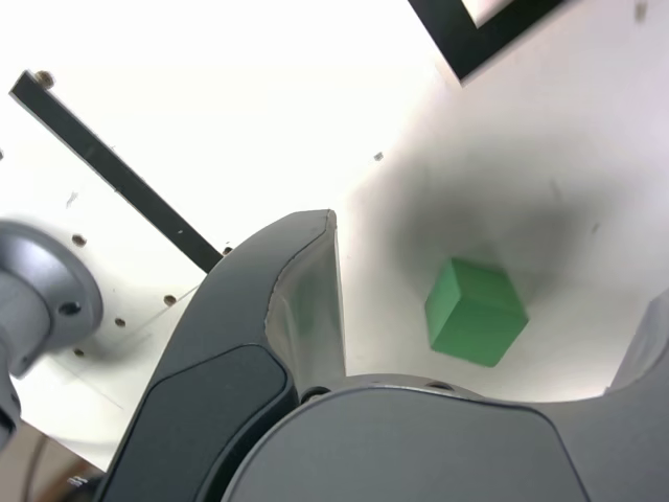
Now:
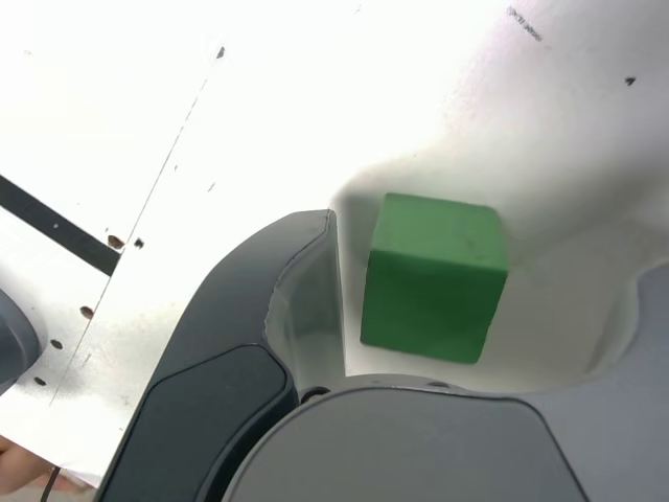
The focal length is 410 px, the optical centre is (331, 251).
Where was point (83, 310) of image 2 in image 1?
[166, 298]
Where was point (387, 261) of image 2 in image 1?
[469, 304]
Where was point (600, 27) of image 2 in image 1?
[590, 199]
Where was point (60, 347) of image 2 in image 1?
[122, 325]
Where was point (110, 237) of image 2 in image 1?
[226, 248]
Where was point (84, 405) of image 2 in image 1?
[116, 377]
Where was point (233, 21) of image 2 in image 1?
[395, 140]
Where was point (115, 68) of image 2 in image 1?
[296, 143]
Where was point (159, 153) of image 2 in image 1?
[302, 201]
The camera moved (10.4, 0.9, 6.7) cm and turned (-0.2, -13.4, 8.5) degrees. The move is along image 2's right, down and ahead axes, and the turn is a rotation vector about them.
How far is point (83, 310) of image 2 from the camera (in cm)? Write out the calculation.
Match in image 1: (166, 298)
Lens distortion: small
Corrected for the turn = (166, 298) rotated by (0.2, 13.4, -8.5) degrees = (277, 309)
Parallax in x = 277 − 83 = 194 px
Pixels from centre = 277 − 331 = -54 px
Depth = (focal length × move right − pixels from centre × move ahead) ÷ parallax = (410 × 10.4 − (-54) × 6.7) ÷ 194 = (4264 − (-361.8)) ÷ 194 = 4625.8 ÷ 194 = 23.8 cm
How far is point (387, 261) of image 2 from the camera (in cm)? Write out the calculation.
Match in image 1: (469, 304)
Lens distortion: small
Corrected for the turn = (469, 304) rotated by (0.2, 13.4, -8.5) degrees = (594, 278)
Parallax in x = 594 − 387 = 207 px
Pixels from centre = 594 − 331 = 263 px
Depth = (focal length × move right − pixels from centre × move ahead) ÷ parallax = (410 × 10.4 − 263 × 6.7) ÷ 207 = (4264 − 1762.1) ÷ 207 = 2501.9 ÷ 207 = 12.1 cm
